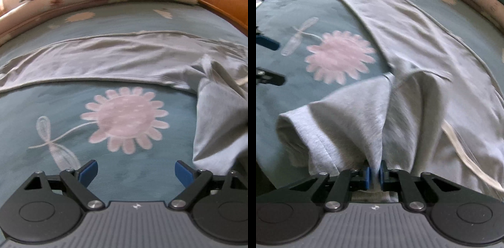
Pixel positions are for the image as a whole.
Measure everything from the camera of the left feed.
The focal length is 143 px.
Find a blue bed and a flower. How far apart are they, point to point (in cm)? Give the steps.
Blue bed: pixel (33, 106), depth: about 23.3 cm
Flower: pixel (124, 118), depth: about 23.4 cm
Offset across the image: about 19.6 cm
Depth offset = 23.4 - 23.3 = 0.1 cm
Total distance = sqrt(offset across the image^2 + depth offset^2) = sqrt(19.6^2 + 0.1^2) = 19.6 cm
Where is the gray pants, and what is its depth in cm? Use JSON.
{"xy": [107, 57], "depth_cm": 30.7}
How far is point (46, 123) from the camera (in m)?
0.219
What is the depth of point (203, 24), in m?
0.476
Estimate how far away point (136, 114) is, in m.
0.238
